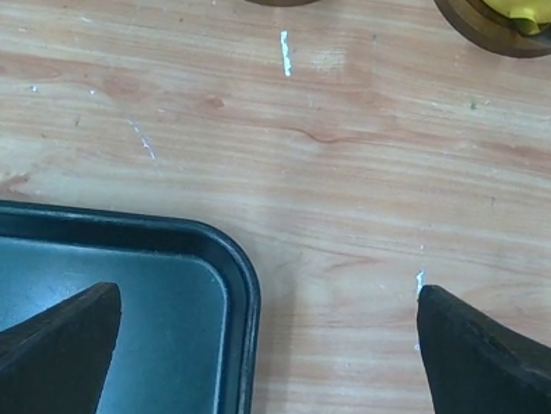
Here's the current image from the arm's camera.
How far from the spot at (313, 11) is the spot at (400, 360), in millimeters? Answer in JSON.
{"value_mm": 193}

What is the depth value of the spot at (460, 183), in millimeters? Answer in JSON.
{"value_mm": 292}

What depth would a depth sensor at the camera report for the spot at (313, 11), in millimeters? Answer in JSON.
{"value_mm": 304}

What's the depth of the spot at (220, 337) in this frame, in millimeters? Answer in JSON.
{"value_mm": 268}

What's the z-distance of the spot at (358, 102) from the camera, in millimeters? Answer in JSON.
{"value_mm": 296}

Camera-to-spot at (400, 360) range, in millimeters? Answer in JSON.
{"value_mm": 274}

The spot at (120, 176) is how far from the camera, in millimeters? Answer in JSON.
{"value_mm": 281}

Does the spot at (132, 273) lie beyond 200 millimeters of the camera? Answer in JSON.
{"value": true}

